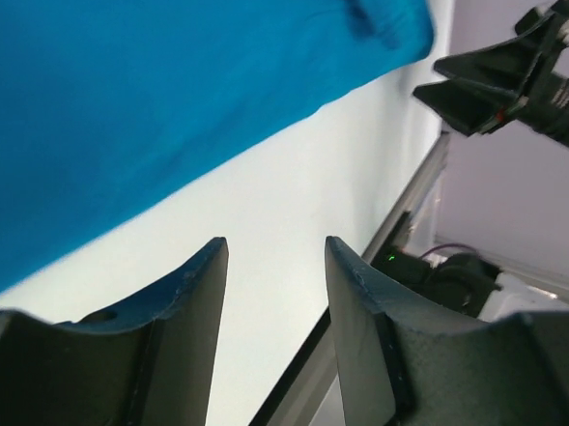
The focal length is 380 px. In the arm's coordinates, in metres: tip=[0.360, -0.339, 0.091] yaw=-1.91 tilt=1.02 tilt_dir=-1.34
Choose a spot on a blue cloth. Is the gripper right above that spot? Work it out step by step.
Blue cloth: at (119, 81)
Where the gripper would land: (156, 203)
Gap right in the image: about -0.010 m
Gap up in the image: about 0.060 m
Image right, in the arm's axes = (cos(yaw), sin(yaw)) = (cos(-1.91), sin(-1.91)) = (-0.333, -0.943)
Image up, in the arm's axes = (-sin(yaw), cos(yaw)) = (0.943, -0.333)
Move = gap right * image right + gap up * image up = -0.010 * (-0.333, -0.943) + 0.060 * (0.943, -0.333) = (0.060, -0.011) m
New position = tip + move = (0.360, -0.339) + (0.060, -0.011) = (0.420, -0.350) m
Length of the move = sqrt(0.060^2 + (-0.011)^2) = 0.061 m
Lined up (within 0.02 m)? 0.061 >= 0.02, so no
